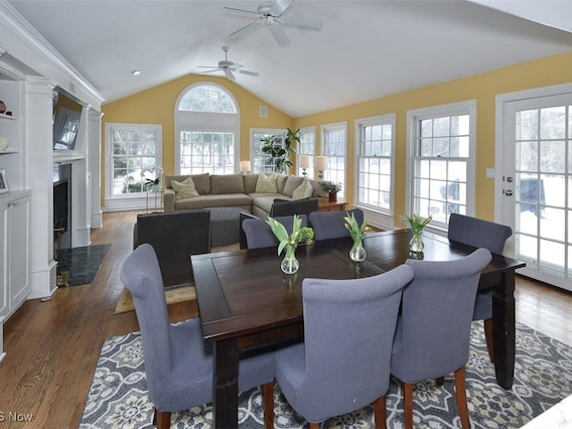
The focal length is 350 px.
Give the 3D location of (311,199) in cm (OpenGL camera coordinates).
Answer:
(32, 18, -433)

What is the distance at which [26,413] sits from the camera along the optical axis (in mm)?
1881

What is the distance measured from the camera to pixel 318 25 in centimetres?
357

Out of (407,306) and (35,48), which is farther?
(35,48)

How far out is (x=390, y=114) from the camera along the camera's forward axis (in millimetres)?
5726

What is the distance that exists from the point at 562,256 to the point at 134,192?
815 centimetres

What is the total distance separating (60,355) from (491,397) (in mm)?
2747

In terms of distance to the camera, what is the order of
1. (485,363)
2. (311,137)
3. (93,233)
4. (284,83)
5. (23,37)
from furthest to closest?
(311,137), (284,83), (93,233), (23,37), (485,363)

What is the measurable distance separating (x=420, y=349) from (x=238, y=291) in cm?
84

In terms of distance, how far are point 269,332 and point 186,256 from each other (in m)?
2.34

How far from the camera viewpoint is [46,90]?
10.7ft

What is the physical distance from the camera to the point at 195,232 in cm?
346

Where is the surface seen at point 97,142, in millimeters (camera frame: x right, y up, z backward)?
(-3328, 1273, -6281)

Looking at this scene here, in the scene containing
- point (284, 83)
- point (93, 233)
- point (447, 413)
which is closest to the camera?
point (447, 413)

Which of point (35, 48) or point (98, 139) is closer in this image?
point (35, 48)

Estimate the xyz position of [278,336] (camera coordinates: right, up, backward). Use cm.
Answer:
(-3, -49, -139)

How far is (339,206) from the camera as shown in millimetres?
6038

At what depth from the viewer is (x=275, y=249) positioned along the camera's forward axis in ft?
7.46

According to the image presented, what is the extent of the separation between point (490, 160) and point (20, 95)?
4.86 metres

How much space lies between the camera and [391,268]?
6.15ft

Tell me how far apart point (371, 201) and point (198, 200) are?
128 inches

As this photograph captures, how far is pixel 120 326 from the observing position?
2868 mm
